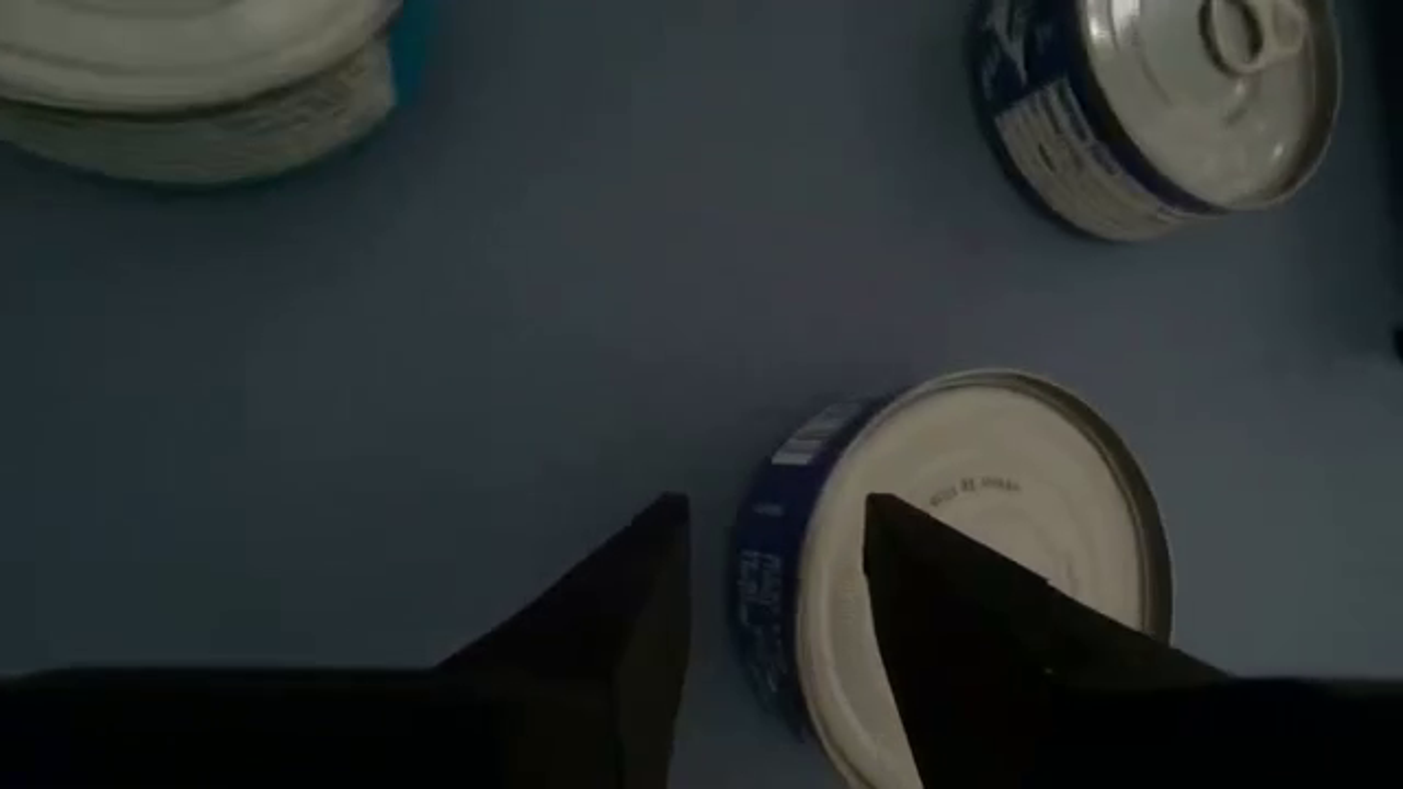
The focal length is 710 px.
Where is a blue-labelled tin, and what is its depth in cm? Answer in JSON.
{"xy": [1156, 101], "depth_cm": 15.8}
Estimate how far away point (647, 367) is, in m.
0.144
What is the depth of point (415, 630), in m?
0.126
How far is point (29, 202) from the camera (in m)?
0.112
